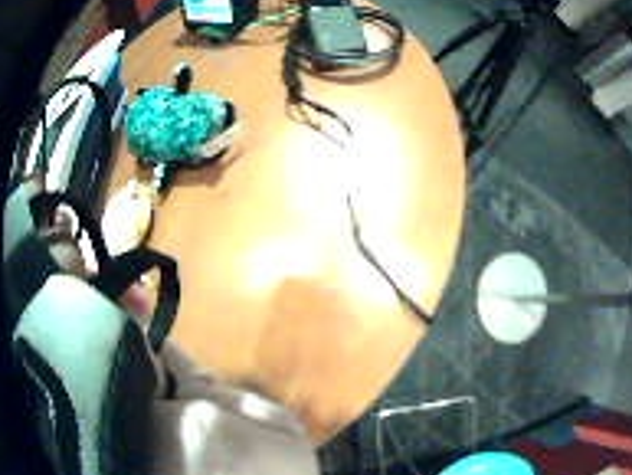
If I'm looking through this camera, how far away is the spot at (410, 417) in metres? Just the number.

1.272

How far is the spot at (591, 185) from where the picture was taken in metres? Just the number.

1.310

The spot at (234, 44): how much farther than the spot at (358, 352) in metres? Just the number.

0.077

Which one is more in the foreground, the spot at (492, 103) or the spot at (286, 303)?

spot at (286, 303)

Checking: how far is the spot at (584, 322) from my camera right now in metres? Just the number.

1.163

